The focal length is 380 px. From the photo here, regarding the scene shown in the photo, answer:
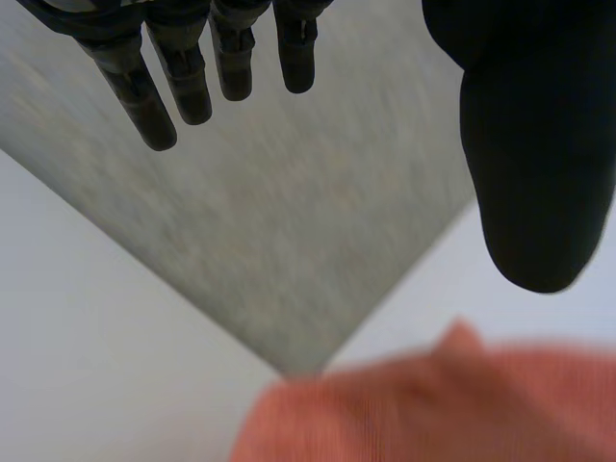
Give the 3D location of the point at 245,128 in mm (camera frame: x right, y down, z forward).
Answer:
(-87, -146, 521)

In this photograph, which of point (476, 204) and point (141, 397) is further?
point (476, 204)

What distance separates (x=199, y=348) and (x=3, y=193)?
0.295 m

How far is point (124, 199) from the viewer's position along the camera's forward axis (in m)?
0.517

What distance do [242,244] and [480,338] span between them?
33.0cm

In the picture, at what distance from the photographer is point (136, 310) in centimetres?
45.0

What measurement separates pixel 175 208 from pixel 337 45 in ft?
1.043

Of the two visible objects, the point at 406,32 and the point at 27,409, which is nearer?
the point at 27,409

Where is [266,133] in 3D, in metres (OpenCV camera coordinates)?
(-0.059, -0.140, 0.525)

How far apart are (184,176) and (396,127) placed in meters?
0.307

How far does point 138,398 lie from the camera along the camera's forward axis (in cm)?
35.7

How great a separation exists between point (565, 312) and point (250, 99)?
0.435 m

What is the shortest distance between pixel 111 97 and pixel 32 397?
372 mm

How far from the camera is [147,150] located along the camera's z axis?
51.3 centimetres

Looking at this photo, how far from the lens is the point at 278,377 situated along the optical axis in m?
0.551

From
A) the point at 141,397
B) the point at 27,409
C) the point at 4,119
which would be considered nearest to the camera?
the point at 27,409

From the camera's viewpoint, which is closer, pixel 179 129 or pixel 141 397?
pixel 141 397

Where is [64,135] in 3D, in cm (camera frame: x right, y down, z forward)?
(-32.5, -13.2, 49.8)

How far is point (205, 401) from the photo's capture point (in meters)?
0.408

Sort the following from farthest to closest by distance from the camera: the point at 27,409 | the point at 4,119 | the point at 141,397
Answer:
the point at 4,119, the point at 141,397, the point at 27,409

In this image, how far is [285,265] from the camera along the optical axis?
552 mm

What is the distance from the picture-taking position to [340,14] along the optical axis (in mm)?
515

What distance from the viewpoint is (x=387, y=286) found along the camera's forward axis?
571 millimetres
